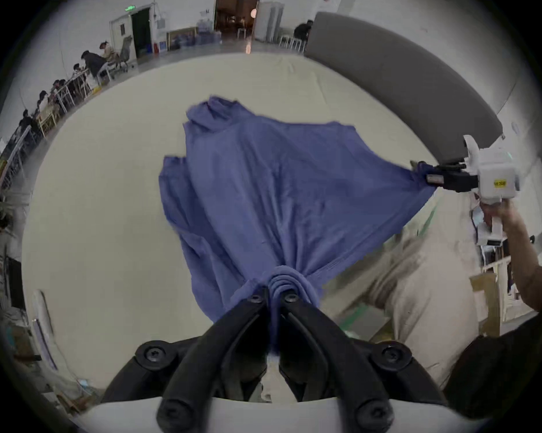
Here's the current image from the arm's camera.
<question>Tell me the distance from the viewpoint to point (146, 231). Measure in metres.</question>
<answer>Roughly 0.242 metres.</answer>
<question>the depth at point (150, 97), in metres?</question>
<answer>I'd estimate 0.424 metres.</answer>
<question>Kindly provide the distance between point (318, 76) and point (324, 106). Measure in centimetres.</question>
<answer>Just about 43.0 centimetres.</answer>
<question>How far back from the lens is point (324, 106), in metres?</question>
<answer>Estimated at 0.515 metres.</answer>
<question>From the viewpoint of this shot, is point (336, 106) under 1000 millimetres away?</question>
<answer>Yes</answer>
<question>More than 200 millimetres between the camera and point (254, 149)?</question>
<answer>Yes</answer>
